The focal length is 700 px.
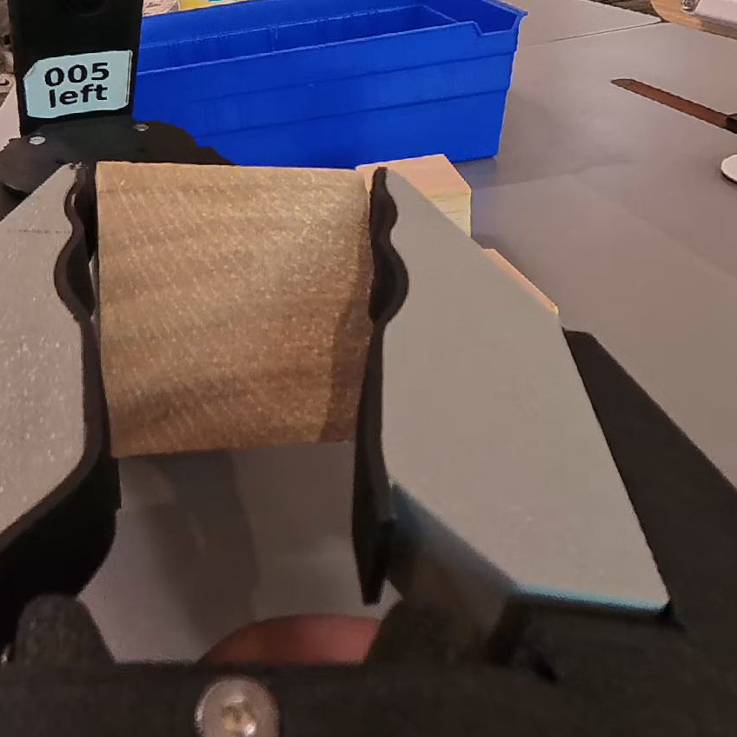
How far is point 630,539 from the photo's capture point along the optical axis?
7.7 cm

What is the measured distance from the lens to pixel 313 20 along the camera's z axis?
585 mm

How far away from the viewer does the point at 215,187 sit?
0.12m

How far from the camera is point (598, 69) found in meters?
0.67

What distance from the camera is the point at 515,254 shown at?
40.7 centimetres

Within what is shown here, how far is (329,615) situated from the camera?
0.23 metres
